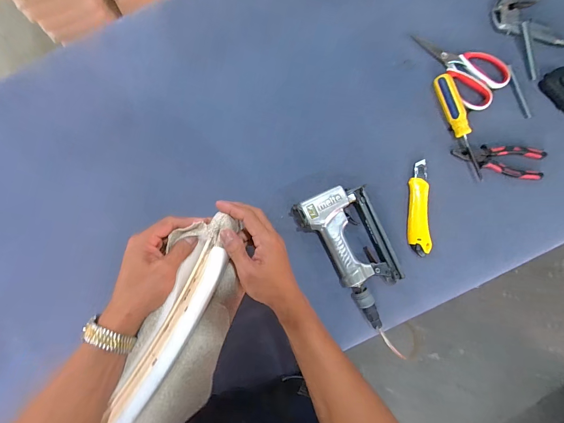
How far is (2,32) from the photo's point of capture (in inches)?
57.64

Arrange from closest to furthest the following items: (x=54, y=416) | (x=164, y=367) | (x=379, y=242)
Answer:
(x=54, y=416)
(x=164, y=367)
(x=379, y=242)

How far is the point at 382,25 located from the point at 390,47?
51mm

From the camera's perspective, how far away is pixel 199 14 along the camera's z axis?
568 mm

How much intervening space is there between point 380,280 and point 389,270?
0.95 inches

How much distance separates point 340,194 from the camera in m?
0.498

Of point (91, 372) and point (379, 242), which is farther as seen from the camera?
point (379, 242)

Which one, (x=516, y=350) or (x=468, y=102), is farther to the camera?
(x=516, y=350)

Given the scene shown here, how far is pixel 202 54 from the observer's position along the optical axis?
58.2cm

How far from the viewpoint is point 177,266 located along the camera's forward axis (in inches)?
13.20

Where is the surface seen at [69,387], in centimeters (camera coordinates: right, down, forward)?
(-20.1, 16.7, 27.7)

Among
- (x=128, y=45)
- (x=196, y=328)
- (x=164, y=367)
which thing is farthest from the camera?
(x=128, y=45)

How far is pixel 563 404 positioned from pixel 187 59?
1.641m

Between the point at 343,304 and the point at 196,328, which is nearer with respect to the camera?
the point at 196,328

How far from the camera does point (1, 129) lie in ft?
1.923

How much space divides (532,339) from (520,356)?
0.082 metres

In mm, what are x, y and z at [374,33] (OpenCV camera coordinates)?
(176, -340, 557)

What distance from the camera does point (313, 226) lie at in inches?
19.94

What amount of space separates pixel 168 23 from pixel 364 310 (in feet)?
2.159

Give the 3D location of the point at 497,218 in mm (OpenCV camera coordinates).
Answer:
(383, 12, 521)

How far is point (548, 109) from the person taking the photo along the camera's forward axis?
0.518 m

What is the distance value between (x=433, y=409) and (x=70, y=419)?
1462 mm

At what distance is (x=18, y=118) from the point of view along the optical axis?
1.931 ft
